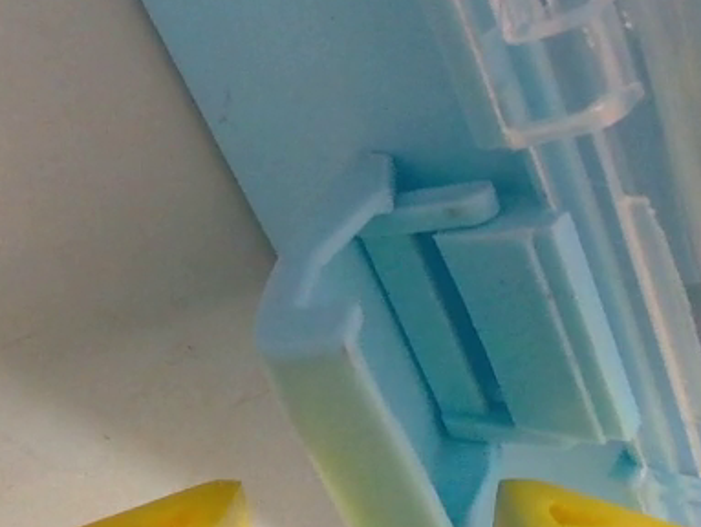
Q1. Looking at this photo, is point (528, 161) or point (416, 304) farther from where the picture was taken? Reply in plain English.
A1. That would be point (416, 304).

Q2. Do you think point (297, 392) or point (575, 451) is closer to the camera? Reply in plain English.
A2. Point (297, 392) is in front.

Q3. Need the farther of point (242, 363) and point (286, 83) from the camera. Reply in plain English.
A3. The farther one is point (242, 363).

Q4. 80 millimetres: is point (43, 266) farther than that from the camera? Answer yes or no.
A4. yes

